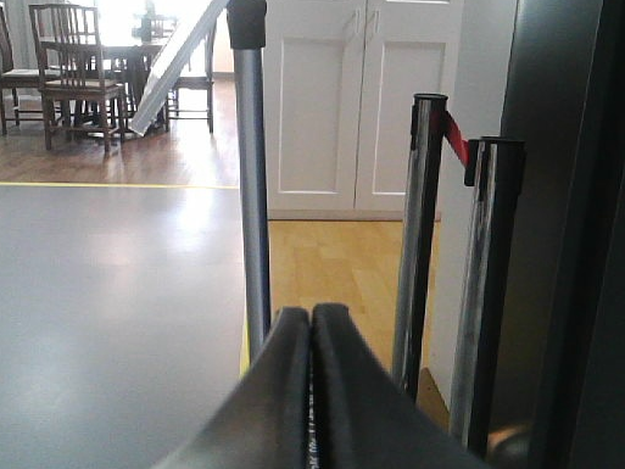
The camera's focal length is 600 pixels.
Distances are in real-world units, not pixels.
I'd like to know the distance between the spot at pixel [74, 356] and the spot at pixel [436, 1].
about 1.88 meters
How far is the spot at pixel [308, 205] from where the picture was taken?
about 2.64 meters
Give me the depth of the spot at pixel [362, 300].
about 2.03 meters
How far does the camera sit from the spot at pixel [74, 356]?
about 1.83 meters
